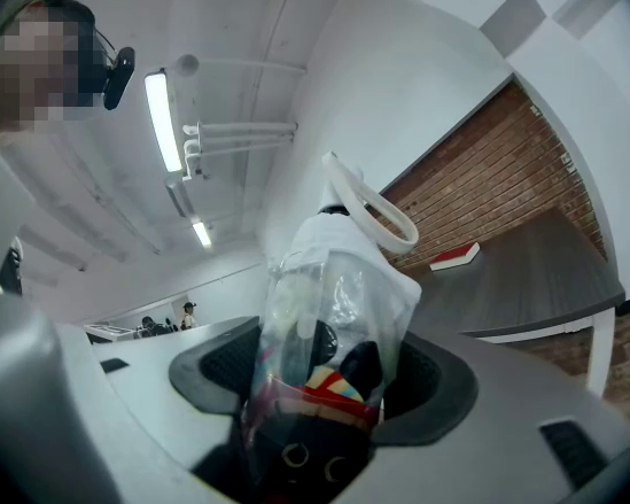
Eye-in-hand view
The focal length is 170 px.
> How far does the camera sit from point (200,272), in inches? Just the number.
173.9
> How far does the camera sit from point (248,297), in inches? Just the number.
187.3
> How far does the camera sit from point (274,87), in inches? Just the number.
61.9
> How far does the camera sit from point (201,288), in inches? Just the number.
170.2
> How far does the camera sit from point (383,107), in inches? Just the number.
39.4
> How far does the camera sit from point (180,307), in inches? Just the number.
168.5
